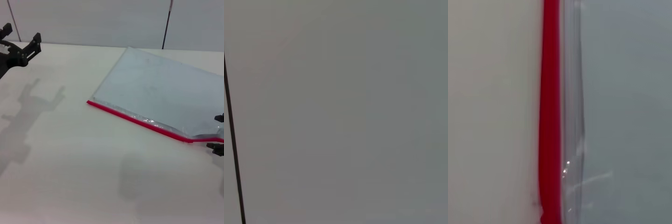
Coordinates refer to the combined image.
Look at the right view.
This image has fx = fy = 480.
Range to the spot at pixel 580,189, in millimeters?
228 millimeters
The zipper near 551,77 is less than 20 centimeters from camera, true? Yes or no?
no
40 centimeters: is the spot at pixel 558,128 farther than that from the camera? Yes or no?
no
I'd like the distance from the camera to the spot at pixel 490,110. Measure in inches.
8.8 inches
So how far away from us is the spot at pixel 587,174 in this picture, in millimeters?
233 millimeters
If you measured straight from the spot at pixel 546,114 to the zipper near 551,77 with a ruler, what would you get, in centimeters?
2.2 centimeters
